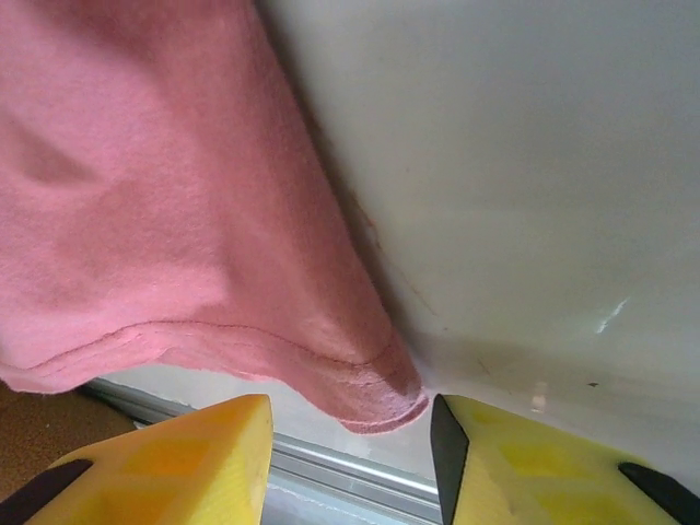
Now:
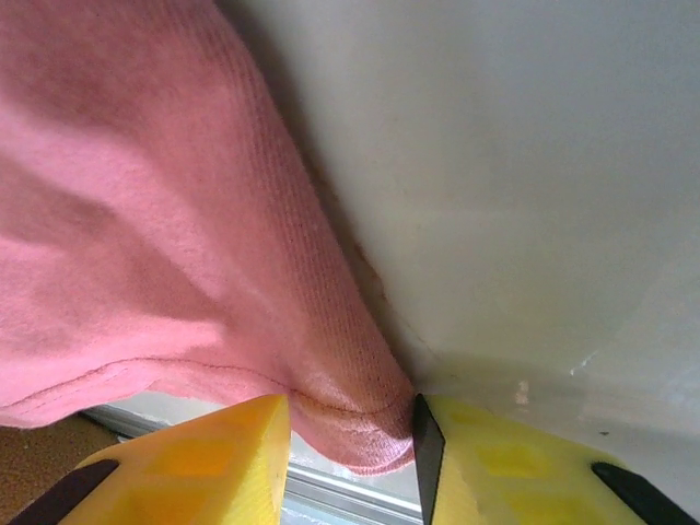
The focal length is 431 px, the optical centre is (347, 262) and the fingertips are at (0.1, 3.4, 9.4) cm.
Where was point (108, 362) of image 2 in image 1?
[124, 325]
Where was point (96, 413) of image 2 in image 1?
[113, 397]
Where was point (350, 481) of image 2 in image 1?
[357, 458]
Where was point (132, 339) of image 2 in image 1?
[145, 293]
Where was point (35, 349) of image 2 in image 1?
[56, 302]
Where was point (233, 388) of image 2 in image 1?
[239, 349]
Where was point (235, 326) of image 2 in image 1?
[238, 277]
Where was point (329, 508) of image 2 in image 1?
[337, 492]
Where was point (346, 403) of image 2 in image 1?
[338, 352]
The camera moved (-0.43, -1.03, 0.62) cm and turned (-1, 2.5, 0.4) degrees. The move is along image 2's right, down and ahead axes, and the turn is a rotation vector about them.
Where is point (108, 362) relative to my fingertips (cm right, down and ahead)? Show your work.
In image 1: (124, 325)
Lens distortion: small
Corrected for the turn = (124, 325) rotated by (1, -2.5, -0.4) degrees = (101, 320)
Shift in y = 320 − 362 = -42 px
Pixels from centre = 320 − 262 = 58 px
Depth = (focal length × move down − pixels from centre × move ahead) / shift = (431 × (-1.03) − 58 × 0.62) / (-42) = (-443.93 − 35.96) / (-42) = -479.89 / (-42) = 11.4 cm
Right of the camera = (x − centre x) × depth / focal length = (108 − 347) × 11.4 / 431 = -6.3 cm
Down from the camera = (y − centre y) × depth / focal length = (362 − 262) × 11.4 / 431 = 2.6 cm
From the fingertips = (right, down, depth) − fingertips = (-6.3, 2.6, 11.4) − (0.1, 3.4, 9.4) = (-6.4, -0.8, 2.0) cm
Would closing now pinch that exact spot? no
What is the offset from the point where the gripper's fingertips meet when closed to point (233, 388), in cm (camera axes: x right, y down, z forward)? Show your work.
In image 1: (239, 349)
Lens distortion: small
Corrected for the turn = (239, 349) rotated by (1, -2.5, -0.4) degrees = (220, 343)
Shift in y = 343 − 388 = -45 px
Pixels from centre = 343 − 262 = 81 px
Depth = (focal length × move down − pixels from centre × move ahead) / shift = (431 × (-1.03) − 81 × 0.62) / (-45) = (-443.93 − 50.22) / (-45) = -494.15 / (-45) = 11.0 cm
Right of the camera = (x − centre x) × depth / focal length = (233 − 347) × 11.0 / 431 = -2.9 cm
Down from the camera = (y − centre y) × depth / focal length = (388 − 262) × 11.0 / 431 = 3.2 cm
From the fingertips = (right, down, depth) − fingertips = (-2.9, 3.2, 11.0) − (0.1, 3.4, 9.4) = (-3.0, -0.2, 1.6) cm
Would closing now pinch that exact spot? maybe
